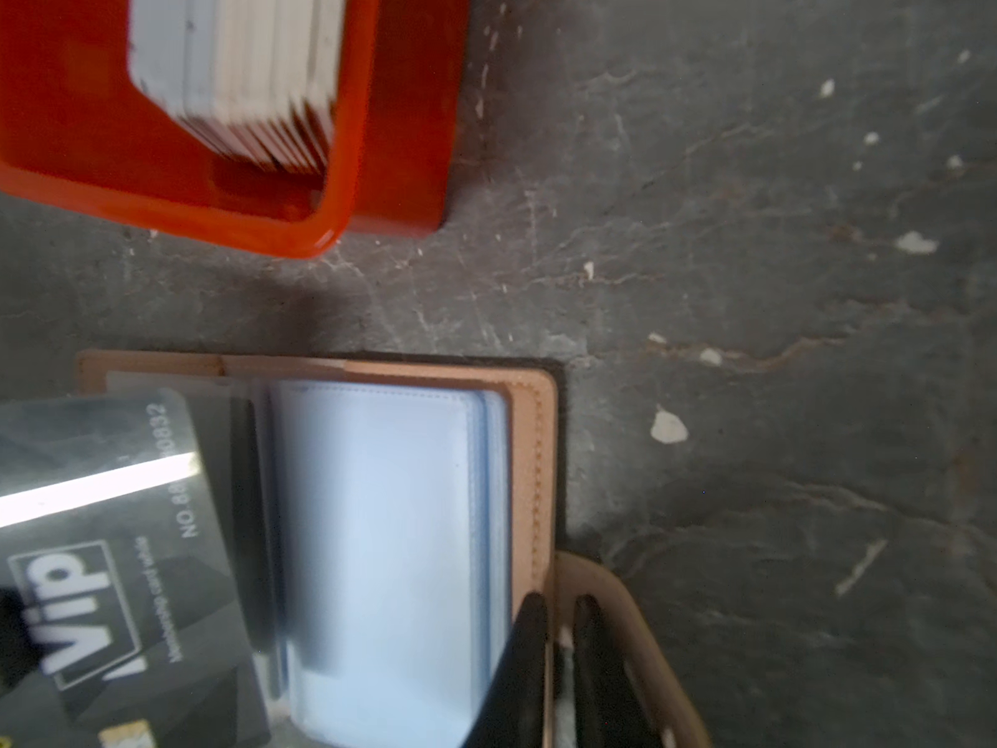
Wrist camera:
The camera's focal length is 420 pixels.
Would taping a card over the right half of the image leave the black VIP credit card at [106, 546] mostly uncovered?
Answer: yes
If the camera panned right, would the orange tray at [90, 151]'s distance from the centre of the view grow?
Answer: yes
